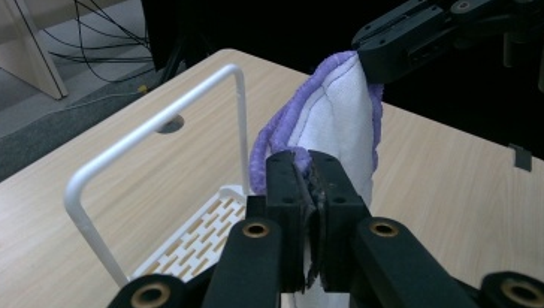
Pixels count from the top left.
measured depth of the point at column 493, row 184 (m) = 0.43
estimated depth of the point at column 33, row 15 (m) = 1.32
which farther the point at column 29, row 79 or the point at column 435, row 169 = point at column 29, row 79
